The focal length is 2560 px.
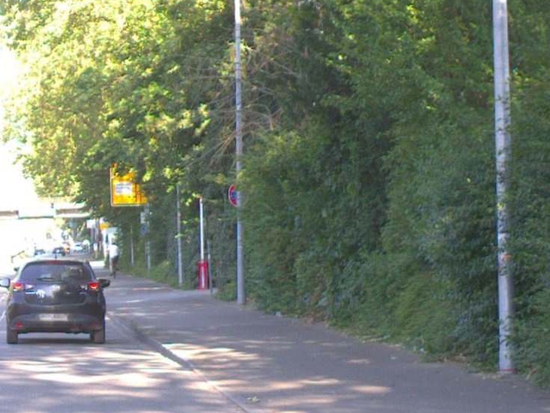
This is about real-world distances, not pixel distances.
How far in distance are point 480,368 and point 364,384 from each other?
1772 mm

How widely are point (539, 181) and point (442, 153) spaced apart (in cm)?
909

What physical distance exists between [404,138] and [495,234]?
11.3 meters

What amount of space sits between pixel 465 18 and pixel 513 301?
5.11 meters

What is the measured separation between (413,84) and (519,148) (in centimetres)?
482

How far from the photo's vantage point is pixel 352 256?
4321 cm

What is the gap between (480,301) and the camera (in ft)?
95.3

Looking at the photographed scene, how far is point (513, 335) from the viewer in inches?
1136

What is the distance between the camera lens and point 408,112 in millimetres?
33671

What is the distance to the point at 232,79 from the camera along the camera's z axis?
58172 mm

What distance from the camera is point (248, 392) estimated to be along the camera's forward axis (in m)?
27.9

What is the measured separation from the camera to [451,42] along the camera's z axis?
31126 mm

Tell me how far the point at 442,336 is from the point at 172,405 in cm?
748

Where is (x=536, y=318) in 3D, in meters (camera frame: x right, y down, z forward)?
(2.64, 1.12, 25.99)

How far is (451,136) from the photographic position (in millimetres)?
33185

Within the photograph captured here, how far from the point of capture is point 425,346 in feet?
110

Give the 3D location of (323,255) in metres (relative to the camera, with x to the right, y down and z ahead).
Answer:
(0.90, 0.91, 47.97)

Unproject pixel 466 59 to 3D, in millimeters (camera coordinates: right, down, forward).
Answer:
(2290, -1755, 31004)

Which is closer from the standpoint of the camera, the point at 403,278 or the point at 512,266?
the point at 512,266
